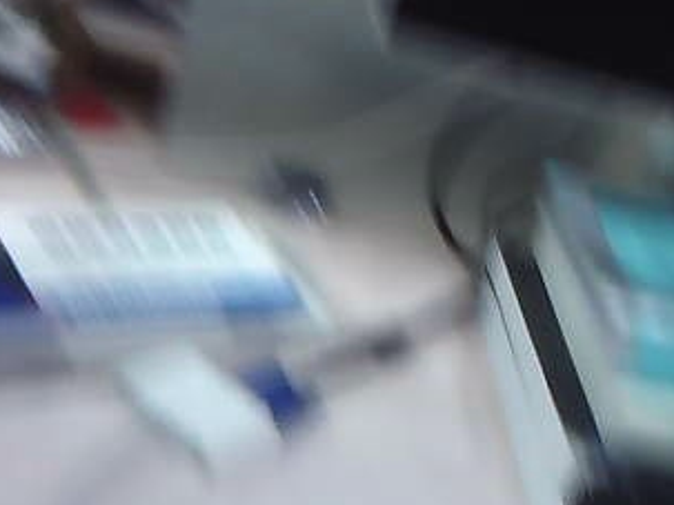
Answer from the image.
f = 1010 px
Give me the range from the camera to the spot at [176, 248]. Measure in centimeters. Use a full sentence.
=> The depth of the spot at [176, 248] is 55.9 centimeters.
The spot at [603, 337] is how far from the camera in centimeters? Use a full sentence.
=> The camera's distance to the spot at [603, 337] comes out to 45.7 centimeters.
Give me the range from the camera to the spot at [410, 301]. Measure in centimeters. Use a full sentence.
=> Measured from the camera, the spot at [410, 301] is 61.4 centimeters away.
